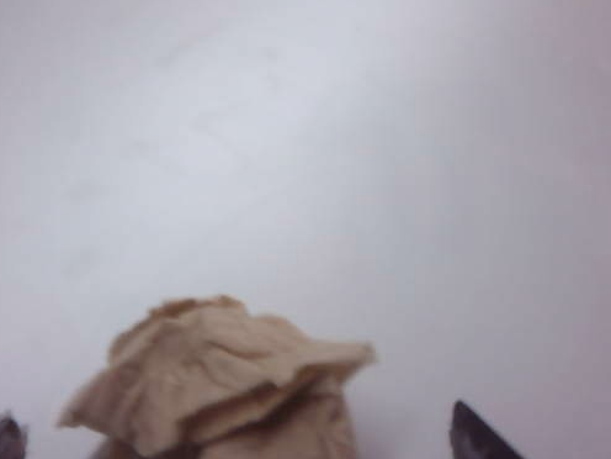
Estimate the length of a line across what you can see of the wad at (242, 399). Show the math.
Physical size ≈ 6.0 cm
Edges: (80, 389), (347, 407)
Size in pixels = √((347 − 80)² + (407 − 389)²) = 268 px
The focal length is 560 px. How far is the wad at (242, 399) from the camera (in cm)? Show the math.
Depth = focal length × physical size ÷ size in pixels = 560 × 6.0 ÷ 268 = 12.5 cm
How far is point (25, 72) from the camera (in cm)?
20.6
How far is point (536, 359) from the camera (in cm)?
18.5
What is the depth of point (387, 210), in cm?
20.6
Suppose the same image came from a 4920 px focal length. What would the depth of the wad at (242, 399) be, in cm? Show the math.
Depth = focal length × physical size ÷ size in pixels = 4920 × 6.0 ÷ 268 = 110.1 cm
